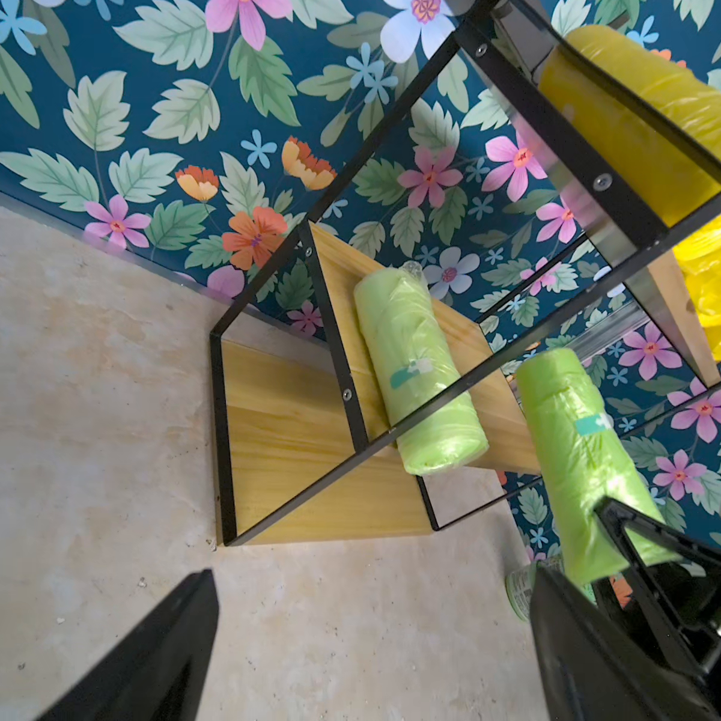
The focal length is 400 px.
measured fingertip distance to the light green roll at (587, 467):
187mm.
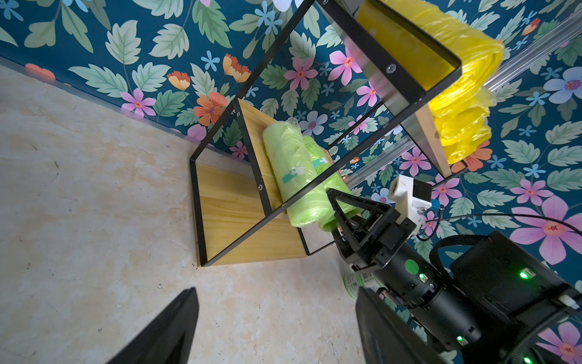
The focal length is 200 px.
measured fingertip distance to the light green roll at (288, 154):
188mm.
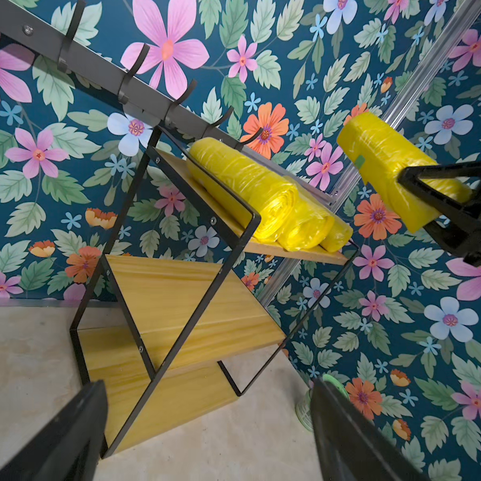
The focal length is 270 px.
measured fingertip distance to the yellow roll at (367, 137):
294mm.
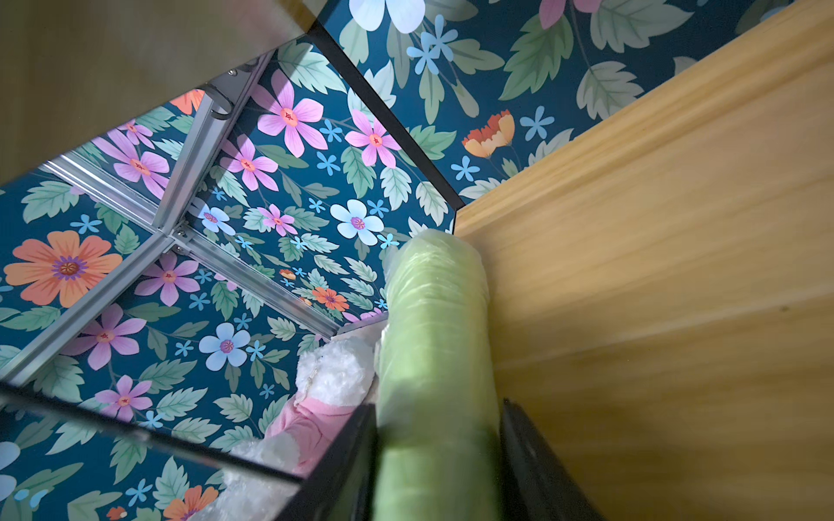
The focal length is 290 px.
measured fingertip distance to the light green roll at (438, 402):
13mm.
